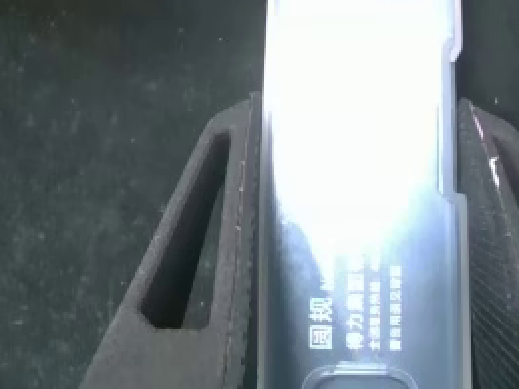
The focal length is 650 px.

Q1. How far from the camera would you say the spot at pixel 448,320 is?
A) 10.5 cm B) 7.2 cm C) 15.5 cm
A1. A)

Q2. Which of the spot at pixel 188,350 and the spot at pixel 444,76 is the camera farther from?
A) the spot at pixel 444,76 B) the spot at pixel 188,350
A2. A)

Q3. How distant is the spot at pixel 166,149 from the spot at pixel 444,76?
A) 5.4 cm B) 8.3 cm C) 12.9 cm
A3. A)

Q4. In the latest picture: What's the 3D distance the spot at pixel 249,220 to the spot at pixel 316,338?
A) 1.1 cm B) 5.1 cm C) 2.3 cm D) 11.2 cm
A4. C)

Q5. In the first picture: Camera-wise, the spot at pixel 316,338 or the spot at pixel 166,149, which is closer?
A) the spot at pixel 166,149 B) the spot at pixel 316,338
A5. B)

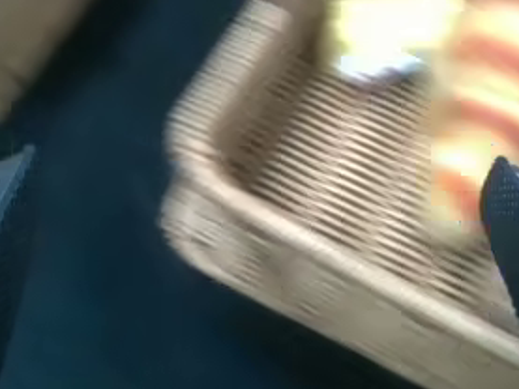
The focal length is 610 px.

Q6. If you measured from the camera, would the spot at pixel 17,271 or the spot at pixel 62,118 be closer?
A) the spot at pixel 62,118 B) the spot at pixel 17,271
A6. B)

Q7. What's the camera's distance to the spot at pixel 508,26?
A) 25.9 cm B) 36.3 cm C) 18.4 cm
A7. A)

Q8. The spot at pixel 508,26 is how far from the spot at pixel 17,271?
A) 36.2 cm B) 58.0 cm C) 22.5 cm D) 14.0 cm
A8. C)

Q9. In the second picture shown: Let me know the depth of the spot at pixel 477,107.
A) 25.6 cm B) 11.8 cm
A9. A)

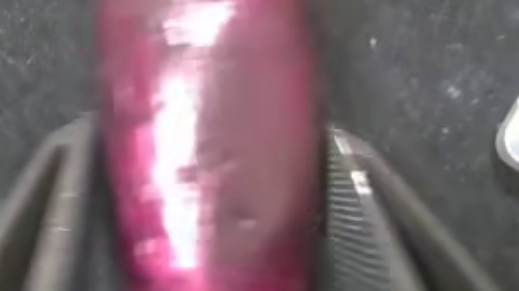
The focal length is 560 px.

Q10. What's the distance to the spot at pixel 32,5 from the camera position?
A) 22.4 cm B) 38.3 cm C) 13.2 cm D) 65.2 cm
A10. C)

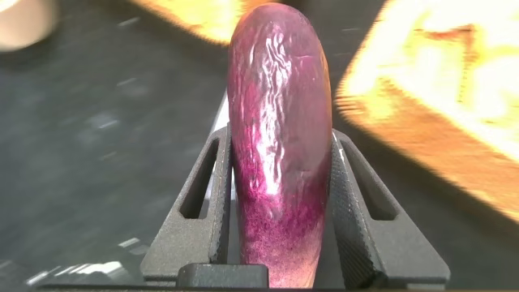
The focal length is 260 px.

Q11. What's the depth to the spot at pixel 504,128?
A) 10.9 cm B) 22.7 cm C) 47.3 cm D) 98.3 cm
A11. B)

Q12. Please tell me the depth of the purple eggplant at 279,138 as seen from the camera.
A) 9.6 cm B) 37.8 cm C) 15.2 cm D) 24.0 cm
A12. A)

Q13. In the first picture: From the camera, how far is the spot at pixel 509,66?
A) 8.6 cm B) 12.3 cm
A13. B)

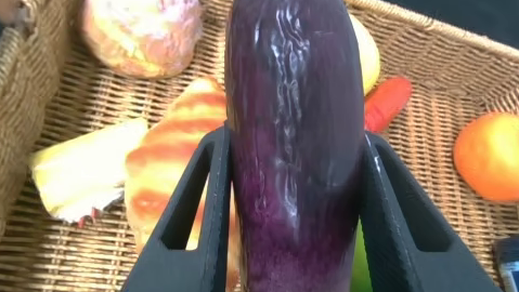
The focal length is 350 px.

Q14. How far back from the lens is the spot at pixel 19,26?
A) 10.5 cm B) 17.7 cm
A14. B)

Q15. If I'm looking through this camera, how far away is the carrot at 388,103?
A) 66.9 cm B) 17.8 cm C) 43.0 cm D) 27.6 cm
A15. D)

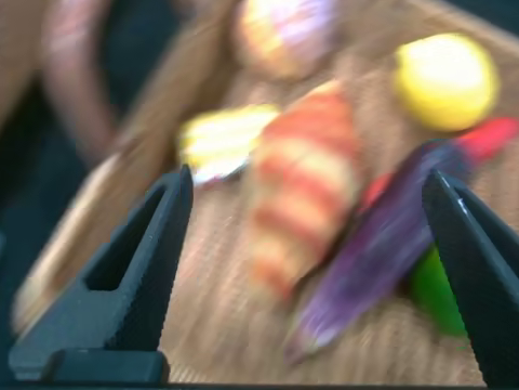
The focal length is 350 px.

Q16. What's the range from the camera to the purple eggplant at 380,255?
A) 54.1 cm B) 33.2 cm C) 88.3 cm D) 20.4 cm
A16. D)

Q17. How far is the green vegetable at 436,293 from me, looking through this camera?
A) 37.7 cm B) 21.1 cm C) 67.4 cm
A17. B)

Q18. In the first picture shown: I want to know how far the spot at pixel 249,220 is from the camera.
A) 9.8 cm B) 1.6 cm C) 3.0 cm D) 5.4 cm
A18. A)

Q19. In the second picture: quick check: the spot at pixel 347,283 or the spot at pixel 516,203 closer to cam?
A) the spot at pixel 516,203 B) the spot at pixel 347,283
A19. A)

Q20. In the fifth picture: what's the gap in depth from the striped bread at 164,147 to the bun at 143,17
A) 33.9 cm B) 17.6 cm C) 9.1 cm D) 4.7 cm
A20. D)

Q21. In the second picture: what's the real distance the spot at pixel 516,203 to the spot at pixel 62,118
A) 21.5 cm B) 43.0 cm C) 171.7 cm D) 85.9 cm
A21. A)

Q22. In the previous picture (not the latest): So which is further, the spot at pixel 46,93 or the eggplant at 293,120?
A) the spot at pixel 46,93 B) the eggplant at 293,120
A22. A)

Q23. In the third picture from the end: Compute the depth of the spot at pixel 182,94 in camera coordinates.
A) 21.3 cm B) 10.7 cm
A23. A)

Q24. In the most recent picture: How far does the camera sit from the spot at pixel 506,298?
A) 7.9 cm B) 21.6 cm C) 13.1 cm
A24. A)

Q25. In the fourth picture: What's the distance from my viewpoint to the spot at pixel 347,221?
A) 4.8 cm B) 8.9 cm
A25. B)

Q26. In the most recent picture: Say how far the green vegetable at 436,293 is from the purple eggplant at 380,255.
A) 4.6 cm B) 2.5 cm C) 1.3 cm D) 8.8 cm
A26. A)

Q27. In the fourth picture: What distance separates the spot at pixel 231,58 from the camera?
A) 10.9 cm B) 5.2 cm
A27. A)

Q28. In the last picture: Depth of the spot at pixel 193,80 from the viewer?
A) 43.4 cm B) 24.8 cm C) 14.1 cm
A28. B)

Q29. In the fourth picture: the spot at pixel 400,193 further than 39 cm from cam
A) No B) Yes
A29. A)

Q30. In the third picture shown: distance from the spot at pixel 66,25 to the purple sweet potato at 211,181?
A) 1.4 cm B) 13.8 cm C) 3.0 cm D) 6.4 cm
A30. D)

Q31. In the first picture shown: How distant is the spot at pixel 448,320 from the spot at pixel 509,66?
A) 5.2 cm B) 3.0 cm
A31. A)

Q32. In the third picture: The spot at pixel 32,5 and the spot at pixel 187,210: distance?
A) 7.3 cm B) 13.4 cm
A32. A)

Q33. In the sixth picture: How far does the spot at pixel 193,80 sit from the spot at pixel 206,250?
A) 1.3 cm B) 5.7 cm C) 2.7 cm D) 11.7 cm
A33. D)

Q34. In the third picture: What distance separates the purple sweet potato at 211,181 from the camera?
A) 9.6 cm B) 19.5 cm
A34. A)

